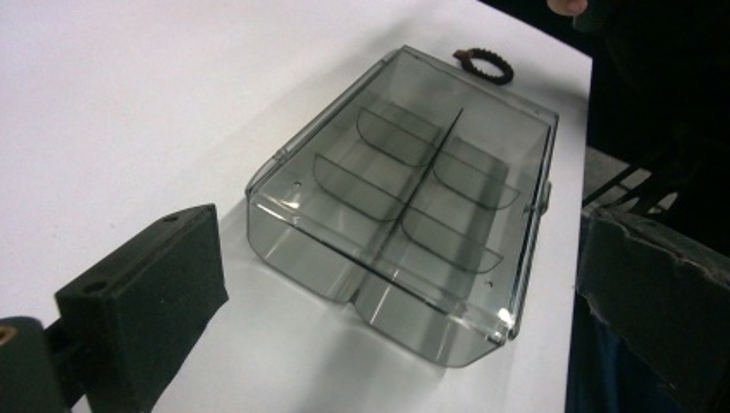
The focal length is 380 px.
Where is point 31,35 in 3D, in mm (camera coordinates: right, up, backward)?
(-226, 117, -252)

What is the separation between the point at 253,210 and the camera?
16.2 cm

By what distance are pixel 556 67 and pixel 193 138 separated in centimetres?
41.4

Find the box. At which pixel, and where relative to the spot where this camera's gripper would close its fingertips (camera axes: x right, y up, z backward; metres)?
[405, 207], offset (0.016, 0.007, -0.126)

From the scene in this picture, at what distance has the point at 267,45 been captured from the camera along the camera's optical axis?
0.317 metres

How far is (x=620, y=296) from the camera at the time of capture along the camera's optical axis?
7.6 centimetres

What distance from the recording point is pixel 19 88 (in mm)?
223

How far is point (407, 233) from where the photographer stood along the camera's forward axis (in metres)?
0.229

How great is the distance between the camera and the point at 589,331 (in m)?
0.254

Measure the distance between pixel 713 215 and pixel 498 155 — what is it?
267 mm

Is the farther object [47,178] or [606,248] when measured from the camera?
[47,178]

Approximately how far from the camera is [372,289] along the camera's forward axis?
162 millimetres

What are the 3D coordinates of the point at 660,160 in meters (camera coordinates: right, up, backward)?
(0.829, 0.130, -1.041)

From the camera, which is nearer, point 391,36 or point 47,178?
point 47,178

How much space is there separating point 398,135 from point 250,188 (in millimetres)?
151

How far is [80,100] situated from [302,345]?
0.667ft

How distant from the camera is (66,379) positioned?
0.056 m

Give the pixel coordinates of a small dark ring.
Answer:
[484,66]

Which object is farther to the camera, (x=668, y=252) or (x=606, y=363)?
(x=606, y=363)
